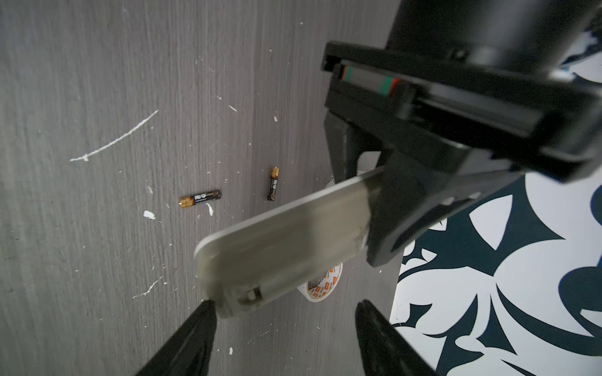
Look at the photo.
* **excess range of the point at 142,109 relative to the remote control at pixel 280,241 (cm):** 10.7
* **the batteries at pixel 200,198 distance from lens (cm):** 23.6
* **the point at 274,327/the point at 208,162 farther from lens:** point at 274,327
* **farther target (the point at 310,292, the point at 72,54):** point at 310,292
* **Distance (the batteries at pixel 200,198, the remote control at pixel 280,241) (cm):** 17.3
